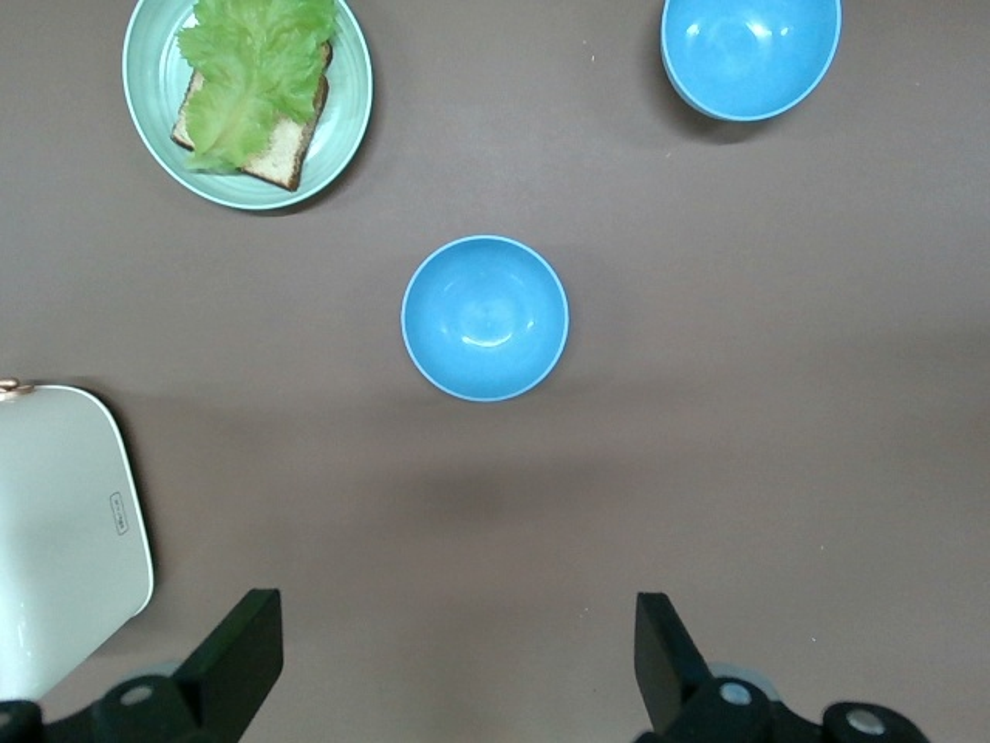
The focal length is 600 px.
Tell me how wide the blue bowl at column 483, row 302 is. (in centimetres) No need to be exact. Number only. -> 13
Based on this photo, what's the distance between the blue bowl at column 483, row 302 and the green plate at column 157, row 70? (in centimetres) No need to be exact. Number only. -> 33
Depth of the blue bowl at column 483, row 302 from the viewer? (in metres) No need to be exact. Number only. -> 0.52
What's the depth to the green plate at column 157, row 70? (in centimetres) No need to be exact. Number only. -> 49
